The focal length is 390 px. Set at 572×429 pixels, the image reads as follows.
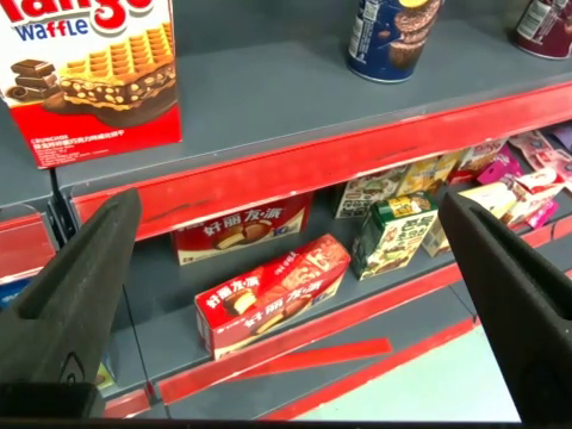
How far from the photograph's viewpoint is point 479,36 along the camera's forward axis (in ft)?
1.269

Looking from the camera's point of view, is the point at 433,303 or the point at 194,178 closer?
the point at 194,178

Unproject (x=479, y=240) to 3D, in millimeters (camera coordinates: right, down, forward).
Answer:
(52, 7, 107)

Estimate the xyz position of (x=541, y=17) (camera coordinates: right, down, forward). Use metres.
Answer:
(0.225, -0.174, 0.356)

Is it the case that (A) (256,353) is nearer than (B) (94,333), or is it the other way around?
(B) (94,333)

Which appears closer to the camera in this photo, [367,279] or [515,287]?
[515,287]

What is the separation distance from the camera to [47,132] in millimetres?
208

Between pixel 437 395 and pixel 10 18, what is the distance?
3.859ft

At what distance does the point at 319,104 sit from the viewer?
29.3cm

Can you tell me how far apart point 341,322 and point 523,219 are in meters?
0.414

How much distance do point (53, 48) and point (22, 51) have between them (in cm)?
1.3

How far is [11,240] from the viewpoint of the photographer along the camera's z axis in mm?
222

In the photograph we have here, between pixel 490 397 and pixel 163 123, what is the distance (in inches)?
46.09

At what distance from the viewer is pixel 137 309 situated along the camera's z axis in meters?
0.559

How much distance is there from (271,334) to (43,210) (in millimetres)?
378

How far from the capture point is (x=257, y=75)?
1.009 feet

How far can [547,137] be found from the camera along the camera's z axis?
0.872 m

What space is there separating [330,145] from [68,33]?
6.85 inches

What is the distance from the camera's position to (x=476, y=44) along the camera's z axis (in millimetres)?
375

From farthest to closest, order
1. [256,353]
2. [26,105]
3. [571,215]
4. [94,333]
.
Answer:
1. [571,215]
2. [256,353]
3. [26,105]
4. [94,333]

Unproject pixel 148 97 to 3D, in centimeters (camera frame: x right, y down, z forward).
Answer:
(-7.8, -6.6, 21.7)

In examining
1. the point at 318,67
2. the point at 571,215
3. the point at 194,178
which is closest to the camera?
the point at 194,178

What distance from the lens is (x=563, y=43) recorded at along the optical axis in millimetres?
363
